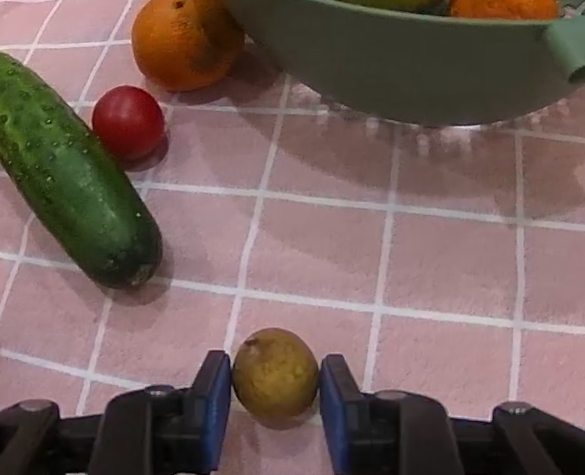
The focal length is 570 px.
farther from camera: the point at (557, 157) than the point at (306, 418)?
=> yes
What's the distance to the point at (562, 23) from the camera position (m)?
=> approximately 0.125 metres
how far away is the point at (175, 323) from the camera in this shot
(Unit: m)
=> approximately 0.193 metres
Who's closer to the camera, the point at (509, 304) or the point at (136, 97)?
=> the point at (509, 304)
what is distance of the point at (330, 199) to the camera
(Unit: m)
=> approximately 0.206 metres
Using depth, how far is the point at (330, 199) from the point at (557, 157) (m)?
=> approximately 0.090 metres
Q: distance between the point at (562, 23) and the point at (509, 304) (m)?
=> approximately 0.094 metres
